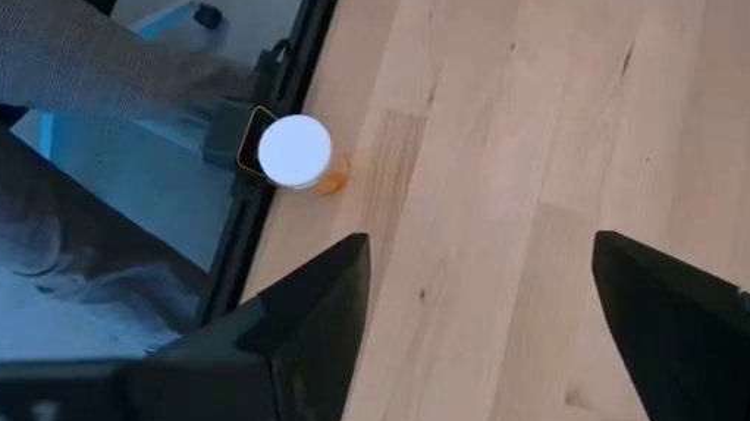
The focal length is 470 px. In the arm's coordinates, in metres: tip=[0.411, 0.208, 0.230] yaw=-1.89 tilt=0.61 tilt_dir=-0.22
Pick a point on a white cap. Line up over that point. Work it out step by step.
White cap: at (295, 148)
Going straight down, the gripper lands at: (483, 275)
Error right in the image ~ -0.115 m
Error up in the image ~ 0.074 m
Image right, in the arm's axes = (cos(yaw), sin(yaw)) = (cos(-1.89), sin(-1.89)) = (-0.314, -0.949)
Image up, in the arm's axes = (-sin(yaw), cos(yaw)) = (0.949, -0.314)
Move = error right * image right + error up * image up = -0.115 * (-0.314, -0.949) + 0.074 * (0.949, -0.314) = (0.106, 0.086) m
Target = tip + move = (0.411, 0.208) + (0.106, 0.086) = (0.517, 0.294) m
Distance to move = sqrt(0.106**2 + 0.086**2) = 0.136 m
Lined up before moving (within 0.02 m)? 0.136 >= 0.02, so no
